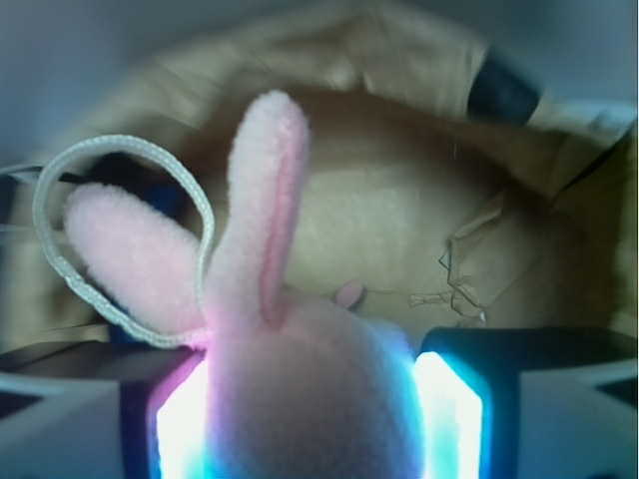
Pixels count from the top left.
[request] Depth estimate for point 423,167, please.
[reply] Approximately 190mm
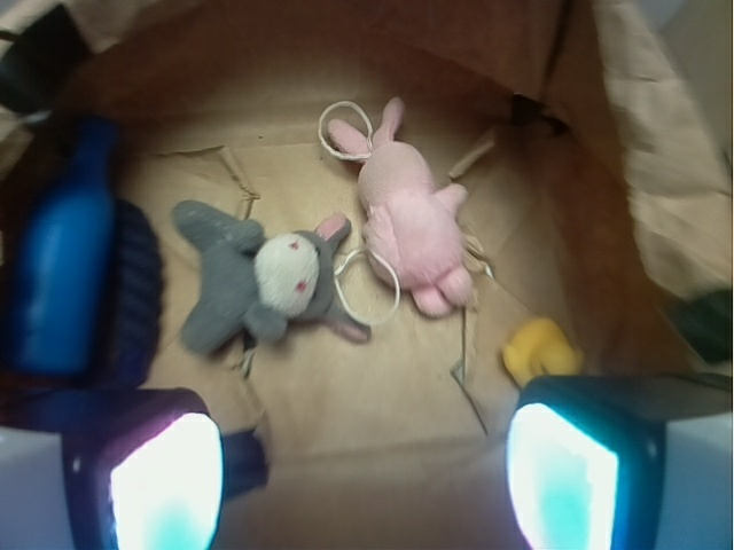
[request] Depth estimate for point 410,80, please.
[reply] Approximately 188mm
